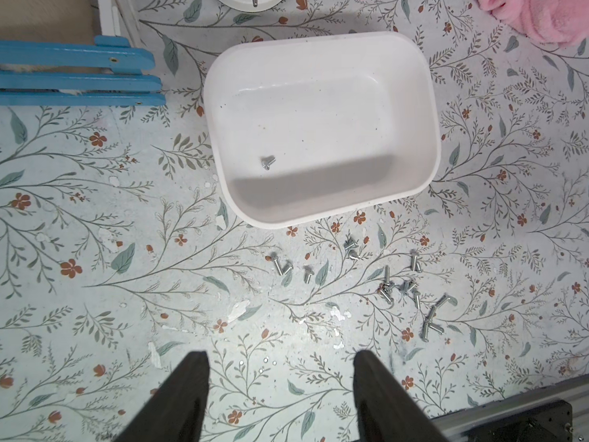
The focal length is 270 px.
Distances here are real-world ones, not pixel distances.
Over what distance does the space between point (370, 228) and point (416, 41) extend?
9.38 inches

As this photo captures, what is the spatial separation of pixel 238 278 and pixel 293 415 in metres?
0.178

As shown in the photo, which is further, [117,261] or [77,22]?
[117,261]

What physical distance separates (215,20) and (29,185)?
0.249 m

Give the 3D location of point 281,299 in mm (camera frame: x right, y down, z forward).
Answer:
(-17, 88, 324)

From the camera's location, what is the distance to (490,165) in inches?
15.35

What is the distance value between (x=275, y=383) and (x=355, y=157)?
10.91 inches

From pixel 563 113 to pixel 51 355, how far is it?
73.3 cm

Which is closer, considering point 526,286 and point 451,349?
point 451,349

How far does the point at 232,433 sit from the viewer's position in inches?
12.51

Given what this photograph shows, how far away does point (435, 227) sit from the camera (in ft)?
1.219

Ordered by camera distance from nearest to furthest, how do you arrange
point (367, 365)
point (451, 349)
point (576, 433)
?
point (367, 365) < point (451, 349) < point (576, 433)

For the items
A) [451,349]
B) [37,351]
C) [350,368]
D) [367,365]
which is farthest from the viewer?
[451,349]

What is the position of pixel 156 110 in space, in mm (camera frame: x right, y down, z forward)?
(-150, -112, 281)

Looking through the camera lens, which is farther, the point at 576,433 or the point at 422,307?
the point at 576,433

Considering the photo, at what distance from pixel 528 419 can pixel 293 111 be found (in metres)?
0.554

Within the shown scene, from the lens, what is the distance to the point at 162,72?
0.921 ft

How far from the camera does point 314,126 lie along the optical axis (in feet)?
1.046

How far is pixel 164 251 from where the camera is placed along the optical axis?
0.947 feet

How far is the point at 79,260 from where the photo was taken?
0.268 meters

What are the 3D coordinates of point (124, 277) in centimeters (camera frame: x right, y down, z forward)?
(-18.1, 5.6, 28.0)

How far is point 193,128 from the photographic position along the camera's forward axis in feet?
0.956

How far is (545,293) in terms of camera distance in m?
0.427
